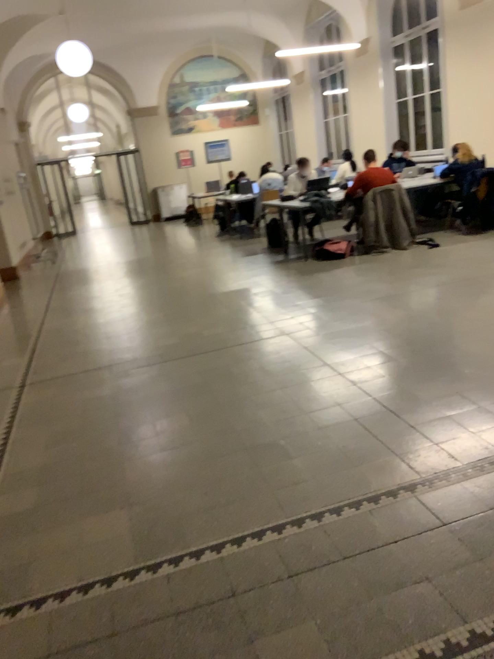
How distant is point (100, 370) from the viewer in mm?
4168

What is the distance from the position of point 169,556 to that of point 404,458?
1.10 metres

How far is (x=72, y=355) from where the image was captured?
461 centimetres

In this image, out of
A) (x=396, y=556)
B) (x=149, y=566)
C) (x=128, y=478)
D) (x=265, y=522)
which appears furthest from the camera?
(x=128, y=478)

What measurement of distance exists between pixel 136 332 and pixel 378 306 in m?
2.15

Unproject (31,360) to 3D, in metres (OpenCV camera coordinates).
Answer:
(-1.80, 0.32, 4.63)

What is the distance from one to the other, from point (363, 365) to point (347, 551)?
5.67ft

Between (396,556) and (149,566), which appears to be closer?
(396,556)

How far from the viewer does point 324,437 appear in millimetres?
2736

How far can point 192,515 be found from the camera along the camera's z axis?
227cm

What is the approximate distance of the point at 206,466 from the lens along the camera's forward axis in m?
2.64

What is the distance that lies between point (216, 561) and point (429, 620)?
2.43 ft

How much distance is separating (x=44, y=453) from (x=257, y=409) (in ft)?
3.93

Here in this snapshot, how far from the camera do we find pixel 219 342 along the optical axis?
442 centimetres

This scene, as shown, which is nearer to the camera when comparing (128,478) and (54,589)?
(54,589)

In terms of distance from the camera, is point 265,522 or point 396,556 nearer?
point 396,556

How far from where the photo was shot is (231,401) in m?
3.32

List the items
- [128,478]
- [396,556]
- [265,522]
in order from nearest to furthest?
[396,556] < [265,522] < [128,478]

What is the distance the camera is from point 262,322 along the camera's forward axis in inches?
187

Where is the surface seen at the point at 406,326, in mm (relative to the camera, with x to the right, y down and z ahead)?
(1200, 35, 4117)

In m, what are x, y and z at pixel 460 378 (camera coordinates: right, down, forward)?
(1.22, 0.32, 3.14)

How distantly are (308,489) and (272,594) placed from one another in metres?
0.59

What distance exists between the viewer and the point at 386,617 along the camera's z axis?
5.40ft
